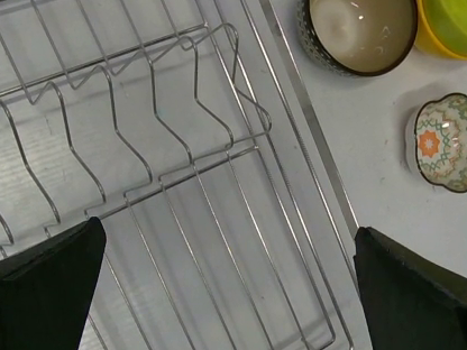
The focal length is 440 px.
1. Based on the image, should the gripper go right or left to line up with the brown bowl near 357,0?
right
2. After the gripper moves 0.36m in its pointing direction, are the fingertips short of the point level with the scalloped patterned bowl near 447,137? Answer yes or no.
No.
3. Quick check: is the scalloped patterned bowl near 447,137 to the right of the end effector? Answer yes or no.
Yes.
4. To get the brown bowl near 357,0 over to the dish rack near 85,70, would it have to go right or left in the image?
left
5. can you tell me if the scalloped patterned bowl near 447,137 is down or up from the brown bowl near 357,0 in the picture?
down
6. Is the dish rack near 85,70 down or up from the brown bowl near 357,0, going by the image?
down
